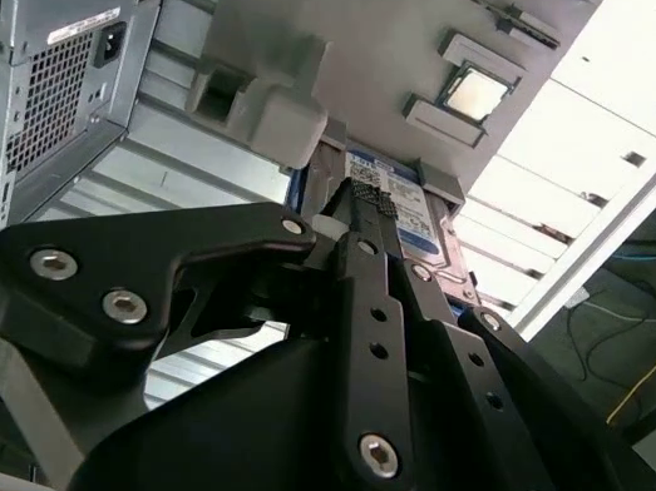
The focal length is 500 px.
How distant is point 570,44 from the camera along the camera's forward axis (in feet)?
1.047

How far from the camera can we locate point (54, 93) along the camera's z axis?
0.260 metres

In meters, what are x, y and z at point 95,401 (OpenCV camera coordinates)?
(-0.032, 0.021, 0.068)

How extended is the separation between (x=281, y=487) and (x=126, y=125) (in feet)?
1.158

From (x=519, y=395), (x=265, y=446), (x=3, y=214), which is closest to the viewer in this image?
(x=265, y=446)

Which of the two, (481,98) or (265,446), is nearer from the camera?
(265,446)

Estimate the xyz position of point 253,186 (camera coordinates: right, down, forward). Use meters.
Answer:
(-0.059, -0.047, 0.394)

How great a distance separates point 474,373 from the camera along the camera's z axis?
3.50 inches

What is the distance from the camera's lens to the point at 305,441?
2.71 inches

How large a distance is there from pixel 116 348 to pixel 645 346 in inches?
71.49

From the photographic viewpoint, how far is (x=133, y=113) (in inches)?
14.37

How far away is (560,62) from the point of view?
0.327 meters

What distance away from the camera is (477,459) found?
0.074 m

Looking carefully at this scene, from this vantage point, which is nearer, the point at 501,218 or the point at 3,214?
the point at 3,214

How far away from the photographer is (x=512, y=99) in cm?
33.9

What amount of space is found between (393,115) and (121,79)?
190 mm

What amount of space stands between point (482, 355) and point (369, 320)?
2.5 cm
